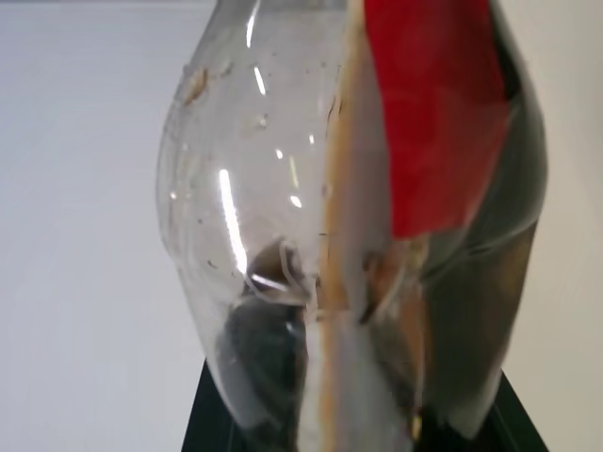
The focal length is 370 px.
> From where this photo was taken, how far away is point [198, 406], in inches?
2.5 inches.
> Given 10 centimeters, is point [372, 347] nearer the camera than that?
Yes.
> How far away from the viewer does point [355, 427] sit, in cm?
5.4 centimeters.
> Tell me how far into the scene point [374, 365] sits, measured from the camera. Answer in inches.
2.2 inches.
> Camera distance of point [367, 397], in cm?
5.5 centimeters.
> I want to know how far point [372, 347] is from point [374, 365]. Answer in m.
0.003 meters.
